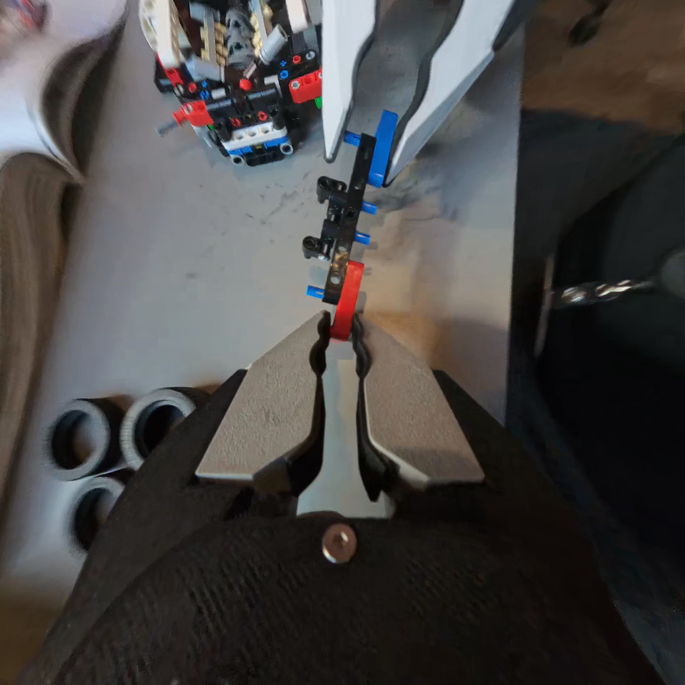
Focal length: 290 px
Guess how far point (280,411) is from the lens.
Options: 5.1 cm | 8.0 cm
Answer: 8.0 cm
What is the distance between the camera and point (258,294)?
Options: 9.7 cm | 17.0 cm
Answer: 17.0 cm
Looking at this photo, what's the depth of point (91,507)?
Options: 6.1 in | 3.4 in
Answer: 6.1 in
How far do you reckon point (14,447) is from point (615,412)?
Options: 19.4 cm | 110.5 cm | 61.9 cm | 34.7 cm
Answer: 34.7 cm
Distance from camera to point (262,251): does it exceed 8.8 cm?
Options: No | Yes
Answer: Yes
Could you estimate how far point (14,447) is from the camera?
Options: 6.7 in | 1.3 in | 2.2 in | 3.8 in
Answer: 6.7 in
